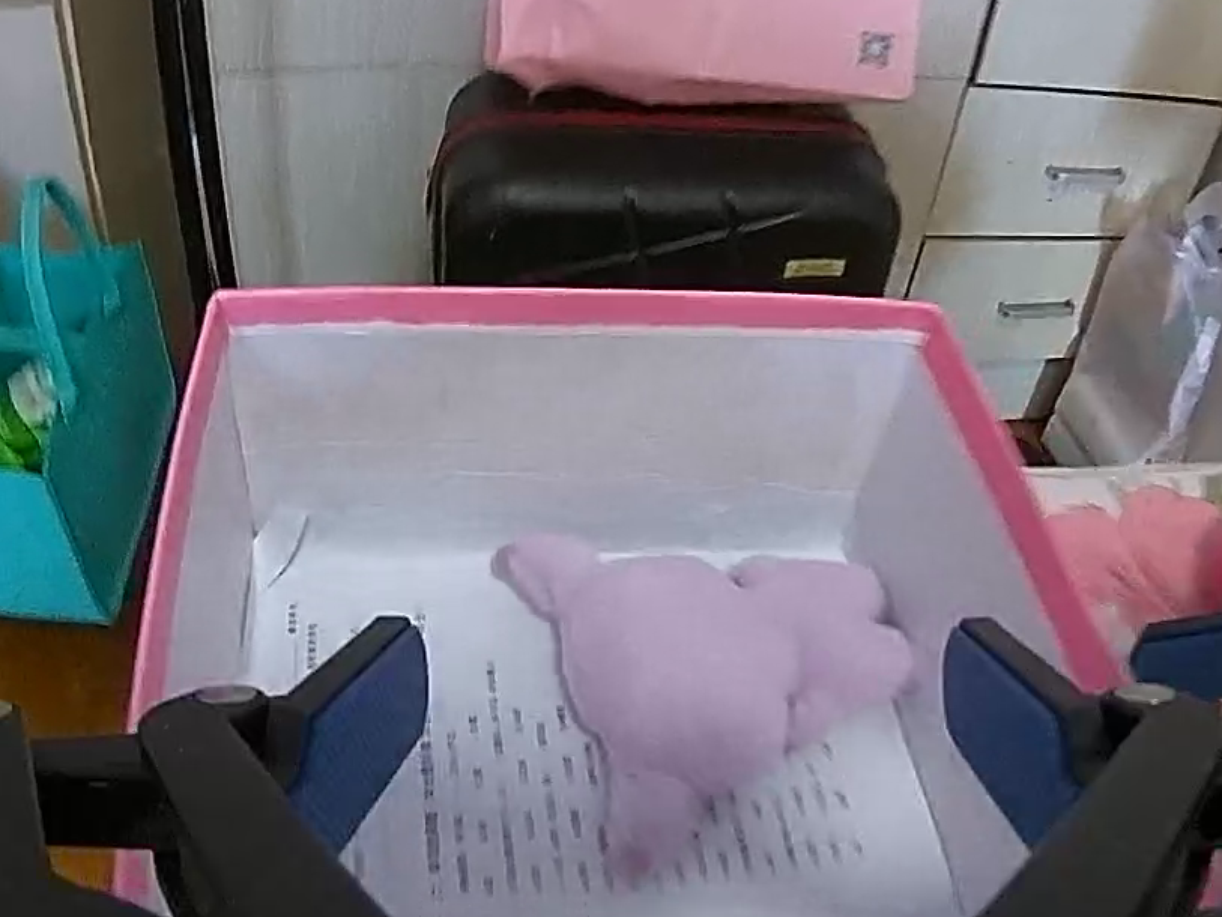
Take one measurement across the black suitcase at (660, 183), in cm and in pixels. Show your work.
Physical size ≈ 35.1 cm
Endpoints: (431, 178), (890, 190)
Apparent size = √((890 − 431)² + (190 − 178)²) = 459 px
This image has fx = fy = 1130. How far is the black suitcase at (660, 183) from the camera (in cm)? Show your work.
Depth = focal length × physical size / apparent size = 1130 × 35.1 / 459 = 86.4 cm
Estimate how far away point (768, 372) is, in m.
0.322
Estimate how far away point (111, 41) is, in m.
1.009
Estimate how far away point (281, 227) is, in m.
1.001
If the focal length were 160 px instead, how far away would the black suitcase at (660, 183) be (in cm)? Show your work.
Depth = focal length × physical size / apparent size = 160 × 35.1 / 459 = 12.2 cm
